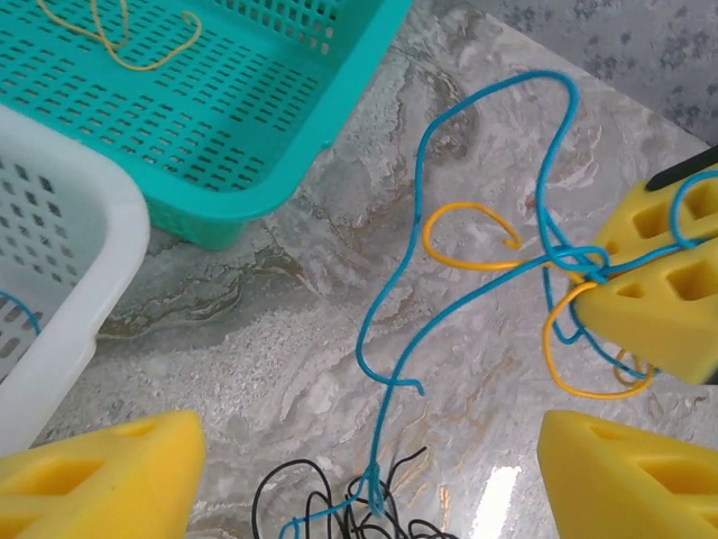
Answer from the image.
Question: If the teal basket at x=218, y=131 were pushed to the left in the image, would it end up nearer the photo's centre?
Answer: No

Question: To move the white basket at x=73, y=212 away from the middle of the image, do I slide it left or right?
Answer: Left

Question: Which way should the camera pan to bring the white basket at x=73, y=212 to the middle of the frame: right or left?
Answer: Left

Question: Does the part of the teal basket at x=218, y=131 fall inside the right half of the frame?
Answer: No

